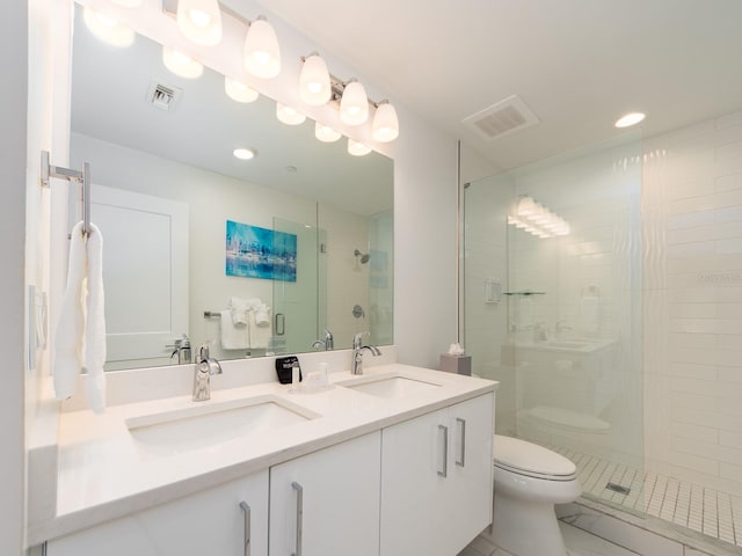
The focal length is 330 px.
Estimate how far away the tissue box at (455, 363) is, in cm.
186.7
